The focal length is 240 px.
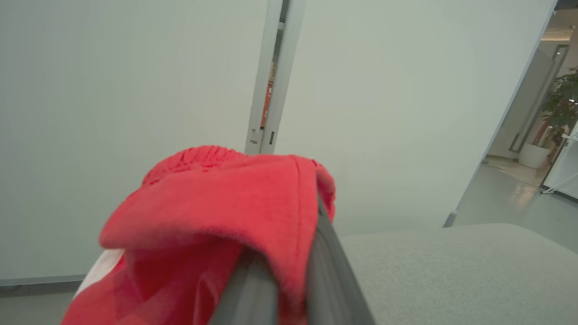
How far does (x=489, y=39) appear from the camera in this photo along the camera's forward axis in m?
0.774

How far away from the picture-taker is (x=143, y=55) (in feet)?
1.546

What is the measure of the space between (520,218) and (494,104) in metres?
1.753

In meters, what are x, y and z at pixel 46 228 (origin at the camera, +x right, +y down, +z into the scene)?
(-0.563, 0.153, 0.532)

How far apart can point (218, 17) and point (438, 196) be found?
1.046m

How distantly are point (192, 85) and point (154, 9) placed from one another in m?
0.156

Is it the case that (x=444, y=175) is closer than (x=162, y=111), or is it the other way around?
(x=162, y=111)

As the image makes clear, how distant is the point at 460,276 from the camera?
0.469 m

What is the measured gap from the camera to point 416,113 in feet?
2.612

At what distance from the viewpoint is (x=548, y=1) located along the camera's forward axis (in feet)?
2.638

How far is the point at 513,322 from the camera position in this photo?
380 millimetres

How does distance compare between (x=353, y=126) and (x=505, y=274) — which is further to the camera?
(x=353, y=126)

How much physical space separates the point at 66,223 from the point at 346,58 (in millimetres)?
795

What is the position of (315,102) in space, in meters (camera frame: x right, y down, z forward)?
(0.073, -0.162, 0.653)

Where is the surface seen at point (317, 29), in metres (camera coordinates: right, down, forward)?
(0.069, -0.316, 0.568)

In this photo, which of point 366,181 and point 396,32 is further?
point 366,181

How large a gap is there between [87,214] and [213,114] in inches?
15.00

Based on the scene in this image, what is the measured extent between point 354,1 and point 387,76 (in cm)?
22.4

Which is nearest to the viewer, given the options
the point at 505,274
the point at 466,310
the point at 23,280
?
the point at 466,310

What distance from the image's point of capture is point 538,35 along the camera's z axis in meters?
0.837

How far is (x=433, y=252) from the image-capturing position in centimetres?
53.1

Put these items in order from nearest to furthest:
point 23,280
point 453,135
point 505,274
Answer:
point 505,274
point 23,280
point 453,135

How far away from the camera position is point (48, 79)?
0.429 meters
